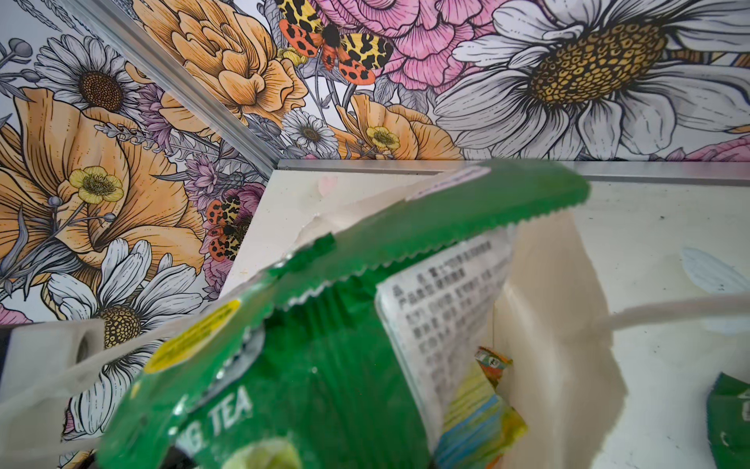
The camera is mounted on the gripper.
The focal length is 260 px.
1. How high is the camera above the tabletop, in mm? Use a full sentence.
The camera is 385 mm above the tabletop.
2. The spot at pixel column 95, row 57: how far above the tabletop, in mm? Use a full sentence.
Relative to the tabletop, the height of the spot at pixel column 95, row 57 is 327 mm.
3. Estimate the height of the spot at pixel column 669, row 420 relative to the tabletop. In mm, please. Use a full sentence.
Relative to the tabletop, the height of the spot at pixel column 669, row 420 is 0 mm.
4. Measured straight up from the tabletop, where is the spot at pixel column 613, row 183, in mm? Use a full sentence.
Measured up from the tabletop, the spot at pixel column 613, row 183 is at 0 mm.
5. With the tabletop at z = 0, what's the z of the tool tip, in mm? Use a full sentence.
The fingertips are 289 mm off the tabletop.
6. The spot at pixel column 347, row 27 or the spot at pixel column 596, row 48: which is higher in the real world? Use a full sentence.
The one that's higher is the spot at pixel column 347, row 27.
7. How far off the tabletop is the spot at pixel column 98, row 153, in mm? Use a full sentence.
Relative to the tabletop, the height of the spot at pixel column 98, row 153 is 270 mm.
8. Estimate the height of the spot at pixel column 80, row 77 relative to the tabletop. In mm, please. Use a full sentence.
Relative to the tabletop, the height of the spot at pixel column 80, row 77 is 328 mm.
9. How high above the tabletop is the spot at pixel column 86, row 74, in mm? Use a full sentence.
Measured up from the tabletop, the spot at pixel column 86, row 74 is at 325 mm.
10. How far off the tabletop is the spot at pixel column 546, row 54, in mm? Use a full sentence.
Relative to the tabletop, the height of the spot at pixel column 546, row 54 is 149 mm.
